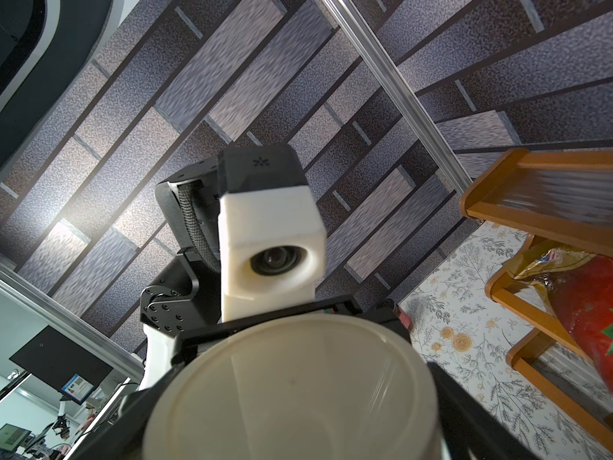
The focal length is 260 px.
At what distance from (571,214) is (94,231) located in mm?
876

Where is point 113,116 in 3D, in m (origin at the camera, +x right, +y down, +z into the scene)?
(-0.439, -0.240, 0.576)

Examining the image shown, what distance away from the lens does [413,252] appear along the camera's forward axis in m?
0.78

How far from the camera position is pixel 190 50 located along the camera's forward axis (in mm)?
564

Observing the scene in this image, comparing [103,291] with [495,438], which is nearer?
[495,438]

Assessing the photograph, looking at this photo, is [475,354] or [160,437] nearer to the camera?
[160,437]

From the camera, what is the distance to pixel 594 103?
36.1cm

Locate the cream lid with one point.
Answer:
(288, 391)

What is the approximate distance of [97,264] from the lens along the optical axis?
25.84 inches

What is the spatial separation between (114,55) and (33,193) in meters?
0.36

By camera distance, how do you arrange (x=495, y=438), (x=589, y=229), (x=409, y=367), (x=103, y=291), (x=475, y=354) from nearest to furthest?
(x=495, y=438)
(x=409, y=367)
(x=589, y=229)
(x=475, y=354)
(x=103, y=291)

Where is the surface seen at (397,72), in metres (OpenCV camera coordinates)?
(0.218, -0.351, 0.622)

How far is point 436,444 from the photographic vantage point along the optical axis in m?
0.07

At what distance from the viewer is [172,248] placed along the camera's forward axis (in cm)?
67.3

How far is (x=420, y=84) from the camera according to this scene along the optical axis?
60.2cm

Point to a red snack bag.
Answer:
(607, 311)

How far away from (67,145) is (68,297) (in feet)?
1.20

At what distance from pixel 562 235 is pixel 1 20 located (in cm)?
262.5

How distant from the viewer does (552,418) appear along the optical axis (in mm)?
380
